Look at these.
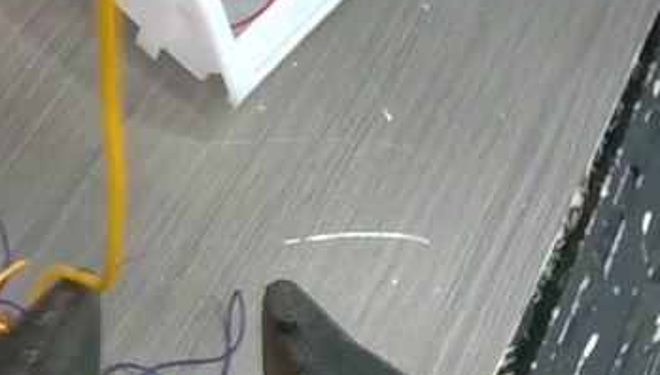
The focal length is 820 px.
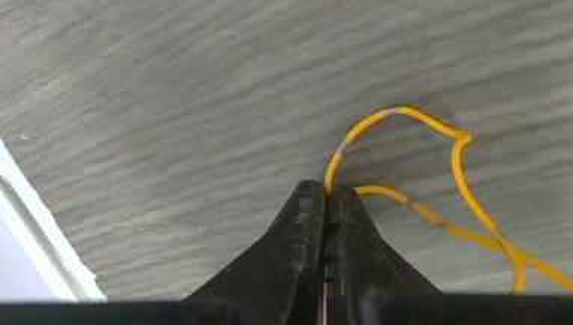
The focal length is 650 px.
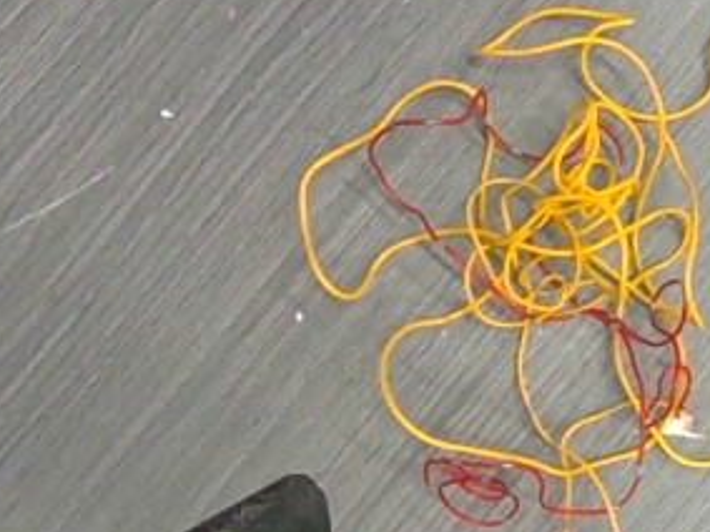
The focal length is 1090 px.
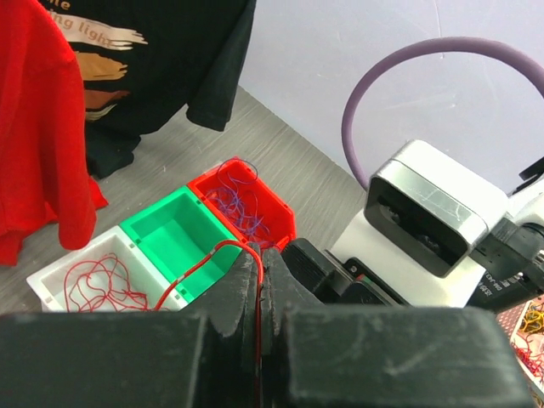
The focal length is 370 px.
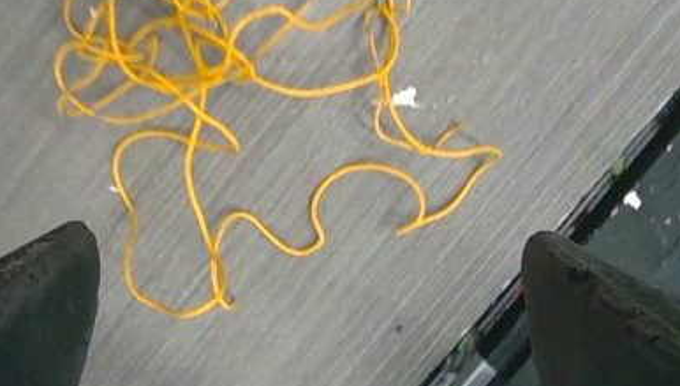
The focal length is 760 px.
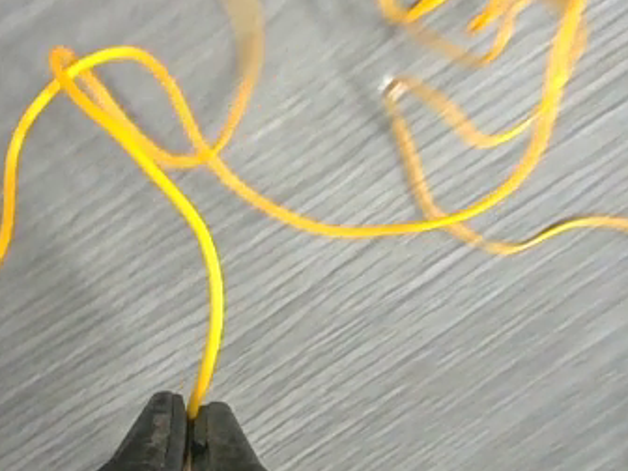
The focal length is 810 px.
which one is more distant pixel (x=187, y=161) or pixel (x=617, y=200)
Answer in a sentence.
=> Pixel (x=617, y=200) lies farther out.
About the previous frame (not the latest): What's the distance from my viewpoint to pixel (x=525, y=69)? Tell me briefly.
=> Roughly 0.325 m from the viewpoint.
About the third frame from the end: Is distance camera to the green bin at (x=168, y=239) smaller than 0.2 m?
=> No
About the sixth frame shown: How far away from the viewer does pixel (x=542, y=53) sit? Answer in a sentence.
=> It's roughly 0.230 m from the lens.
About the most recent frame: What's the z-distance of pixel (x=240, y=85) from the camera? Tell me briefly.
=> 0.211 m or so.
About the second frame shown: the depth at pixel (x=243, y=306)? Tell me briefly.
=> Estimated at 0.082 m.
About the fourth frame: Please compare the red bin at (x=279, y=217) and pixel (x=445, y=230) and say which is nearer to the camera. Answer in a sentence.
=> It looks like pixel (x=445, y=230) is nearer.
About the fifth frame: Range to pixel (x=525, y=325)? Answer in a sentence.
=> That's 0.369 m.
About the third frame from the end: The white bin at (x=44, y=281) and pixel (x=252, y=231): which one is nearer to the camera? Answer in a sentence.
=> The white bin at (x=44, y=281) sits closer.
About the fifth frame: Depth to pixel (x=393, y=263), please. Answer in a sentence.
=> It's roughly 0.340 m from the lens.
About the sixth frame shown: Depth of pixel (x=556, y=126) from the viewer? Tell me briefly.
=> Somewhere near 0.235 m.
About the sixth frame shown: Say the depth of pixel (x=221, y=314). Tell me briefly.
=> Approximately 0.218 m.
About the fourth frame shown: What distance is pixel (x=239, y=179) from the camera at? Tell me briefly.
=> About 0.635 m.
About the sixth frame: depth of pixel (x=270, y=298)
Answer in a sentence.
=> I'd estimate 0.221 m.
